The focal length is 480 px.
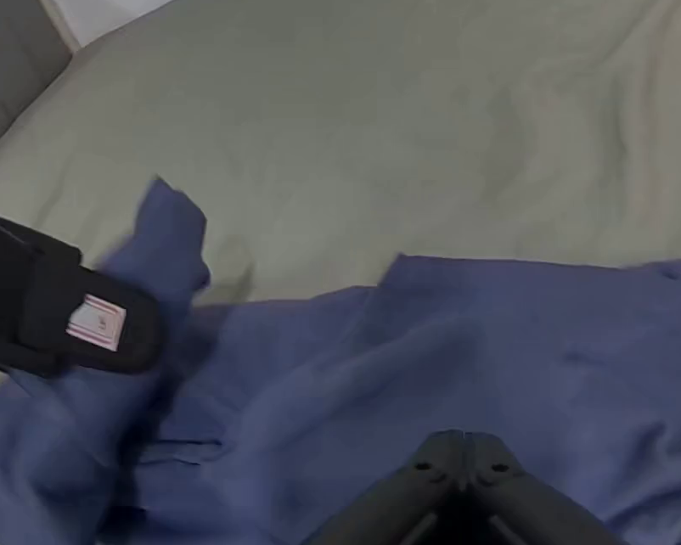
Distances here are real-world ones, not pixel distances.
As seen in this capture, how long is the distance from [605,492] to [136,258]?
213mm

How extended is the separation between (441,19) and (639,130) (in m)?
0.276

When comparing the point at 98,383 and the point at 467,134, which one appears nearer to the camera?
the point at 98,383

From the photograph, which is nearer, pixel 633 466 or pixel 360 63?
pixel 633 466

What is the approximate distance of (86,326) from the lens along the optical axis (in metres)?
0.176

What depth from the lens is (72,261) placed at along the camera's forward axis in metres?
0.178

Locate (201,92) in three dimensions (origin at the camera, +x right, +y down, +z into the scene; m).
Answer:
(-0.175, -0.209, 0.550)

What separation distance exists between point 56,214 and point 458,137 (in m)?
0.459

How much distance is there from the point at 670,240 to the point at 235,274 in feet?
0.872

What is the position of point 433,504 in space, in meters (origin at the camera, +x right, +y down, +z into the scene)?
(0.014, 0.040, 0.077)

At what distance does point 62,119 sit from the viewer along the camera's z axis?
2.512ft

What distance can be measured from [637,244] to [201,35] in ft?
2.448

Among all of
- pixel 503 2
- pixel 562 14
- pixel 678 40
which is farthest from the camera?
pixel 503 2

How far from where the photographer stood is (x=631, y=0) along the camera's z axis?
1.189ft

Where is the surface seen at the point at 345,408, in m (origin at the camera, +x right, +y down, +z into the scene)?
(0.000, 0.057, 0.199)

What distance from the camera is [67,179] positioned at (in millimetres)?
561

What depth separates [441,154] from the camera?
0.318 m

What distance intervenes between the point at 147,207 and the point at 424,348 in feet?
0.488

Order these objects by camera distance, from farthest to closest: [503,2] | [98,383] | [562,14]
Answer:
[503,2] > [562,14] > [98,383]

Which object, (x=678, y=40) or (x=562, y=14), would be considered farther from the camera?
(x=562, y=14)

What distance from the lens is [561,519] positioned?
6.4 centimetres

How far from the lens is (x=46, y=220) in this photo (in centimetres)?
51.5

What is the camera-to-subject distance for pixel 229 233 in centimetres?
35.3
